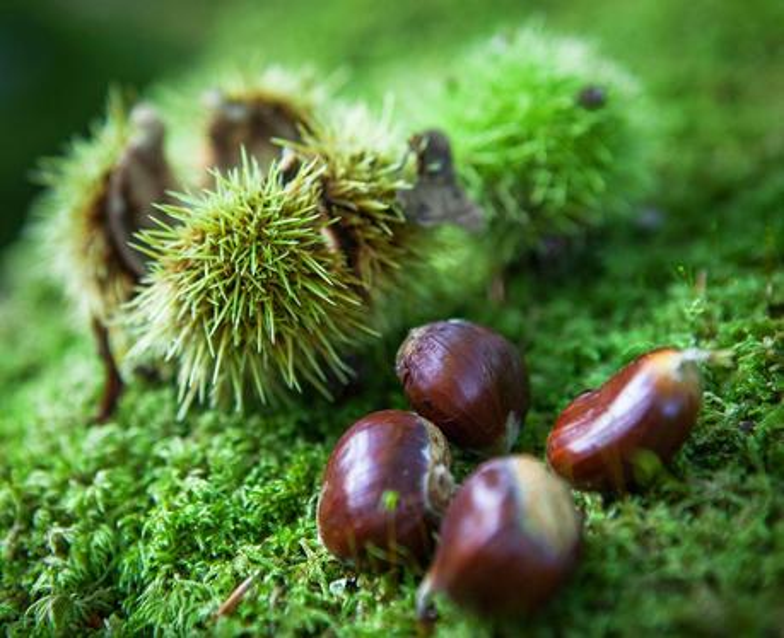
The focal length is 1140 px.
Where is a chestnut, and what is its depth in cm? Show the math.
Location: (504, 539)
Opposite edges: (426, 620), (554, 475)
Apparent size = √((554 − 426)² + (620 − 475)²) = 193 px
Physical size ≈ 3.0 cm
Distance = focal length × physical size / apparent size = 1140 × 3.0 / 193 = 17.7 cm
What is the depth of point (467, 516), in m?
0.180
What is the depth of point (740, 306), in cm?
22.8
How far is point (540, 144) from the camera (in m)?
0.245
